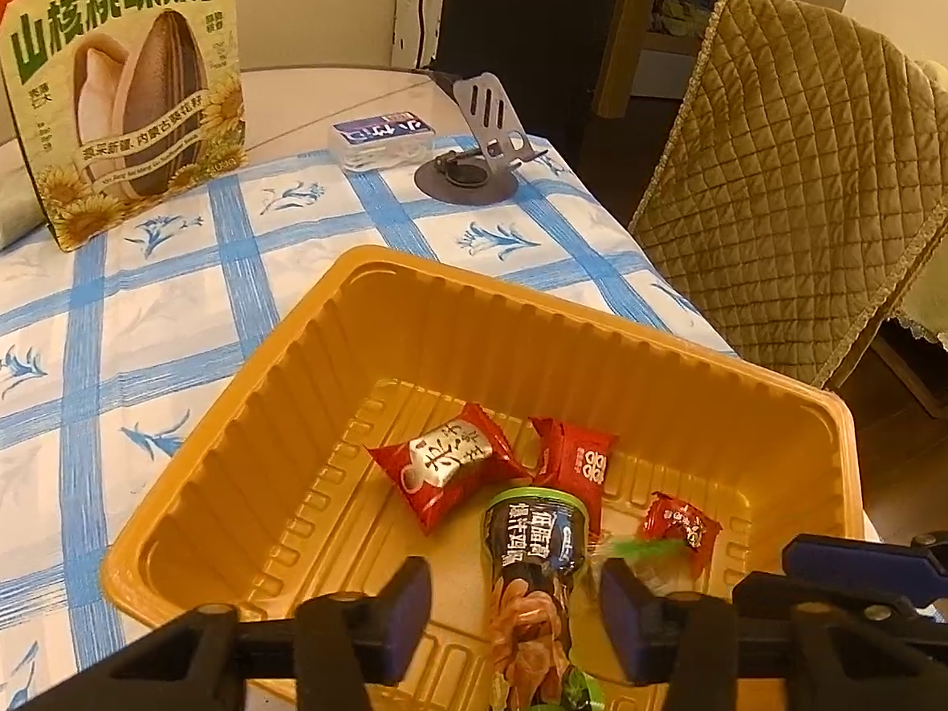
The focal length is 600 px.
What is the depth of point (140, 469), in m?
0.26
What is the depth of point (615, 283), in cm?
40.7
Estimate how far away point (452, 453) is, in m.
0.26
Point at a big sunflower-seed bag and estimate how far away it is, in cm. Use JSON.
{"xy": [112, 19], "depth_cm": 26.8}
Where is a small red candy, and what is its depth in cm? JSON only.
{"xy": [669, 519], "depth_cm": 27.0}
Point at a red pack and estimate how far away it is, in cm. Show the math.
Pixel: (437, 469)
Opposite edges: (399, 490), (501, 430)
Size in pixels = √((501 - 399)² + (490 - 430)²) = 118 px
Actual size ≈ 5.4 cm
Depth = focal length × actual size / size in pixels = 600 × 5.4 / 118 = 27.5 cm
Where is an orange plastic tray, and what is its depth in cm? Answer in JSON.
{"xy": [273, 509], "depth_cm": 24.5}
